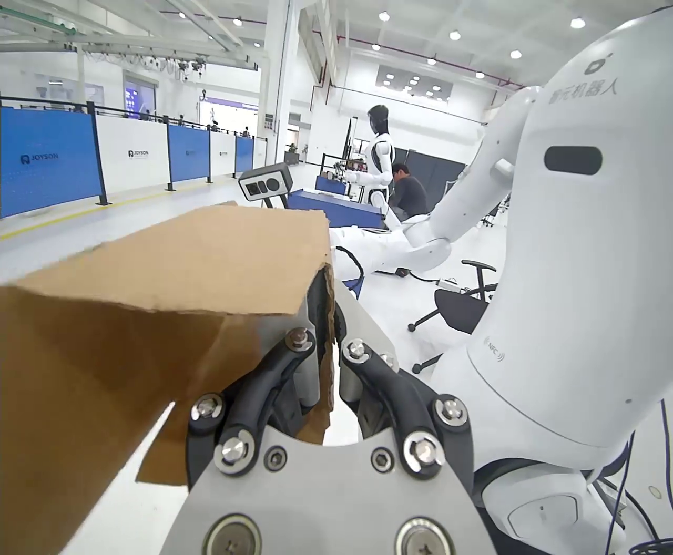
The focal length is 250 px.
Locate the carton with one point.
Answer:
(157,295)

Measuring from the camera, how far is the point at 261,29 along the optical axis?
5365 mm

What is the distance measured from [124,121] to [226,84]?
12.628 ft

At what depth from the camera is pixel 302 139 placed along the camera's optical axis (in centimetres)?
692.2

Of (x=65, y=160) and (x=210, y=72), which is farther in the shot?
(x=210, y=72)

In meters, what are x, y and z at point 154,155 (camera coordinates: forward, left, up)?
(3.604, 2.580, 1.916)

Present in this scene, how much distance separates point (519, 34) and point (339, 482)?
7312 millimetres

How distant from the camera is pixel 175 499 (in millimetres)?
294

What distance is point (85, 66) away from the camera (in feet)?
13.003

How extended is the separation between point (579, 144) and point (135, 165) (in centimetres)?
452.1

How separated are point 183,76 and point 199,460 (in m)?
7.788

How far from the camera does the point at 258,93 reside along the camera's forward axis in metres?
5.878

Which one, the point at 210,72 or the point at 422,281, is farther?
the point at 210,72

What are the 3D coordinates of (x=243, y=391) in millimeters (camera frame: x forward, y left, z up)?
(75, 25, -32)

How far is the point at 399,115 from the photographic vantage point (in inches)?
243.78

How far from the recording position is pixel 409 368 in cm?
157.3

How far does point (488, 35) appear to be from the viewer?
456.1 cm

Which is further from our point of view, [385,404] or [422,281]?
[422,281]
